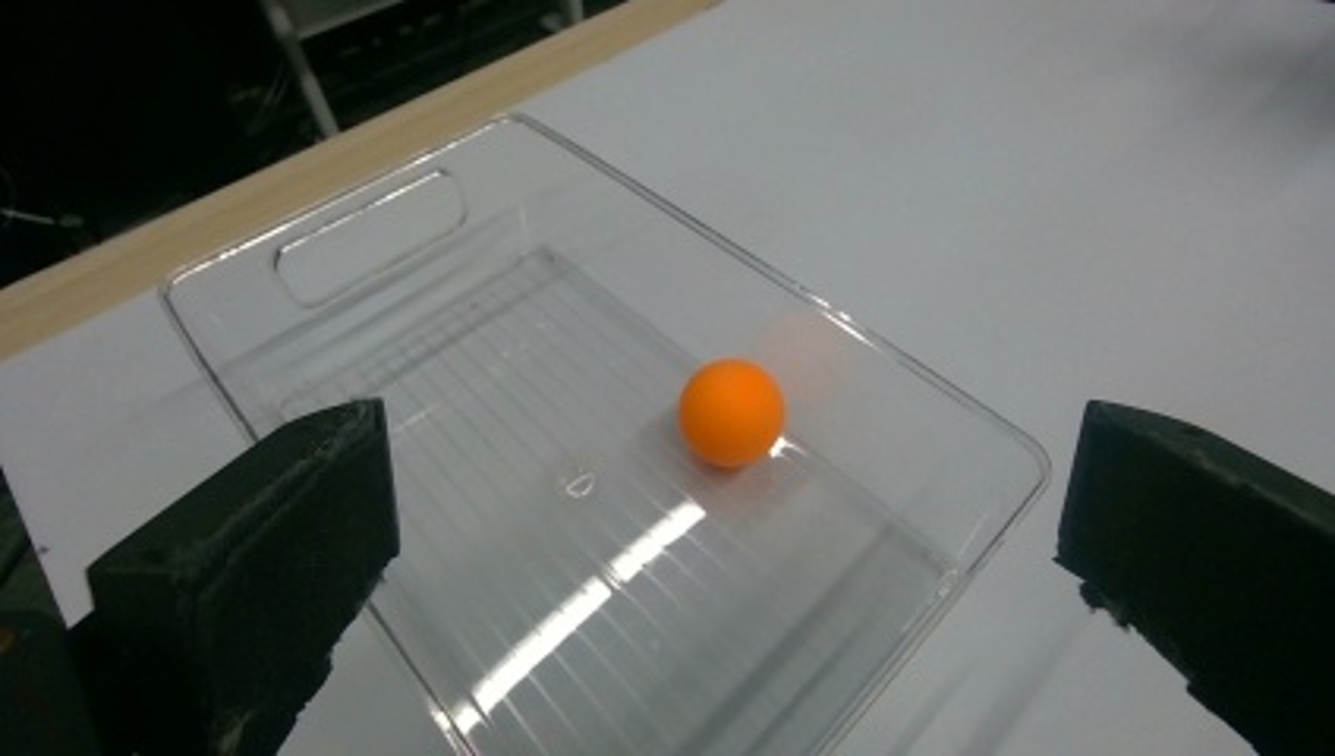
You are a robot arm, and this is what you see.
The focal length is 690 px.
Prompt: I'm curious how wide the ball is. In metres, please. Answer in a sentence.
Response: The width across the ball works out to 0.039 meters.

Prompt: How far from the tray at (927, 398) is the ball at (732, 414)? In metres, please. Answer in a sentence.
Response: The segment joining the ball and the tray has a length of 0.101 meters.

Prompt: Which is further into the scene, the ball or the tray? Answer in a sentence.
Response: Between the ball and the tray, the one lying at greater depth is the tray.

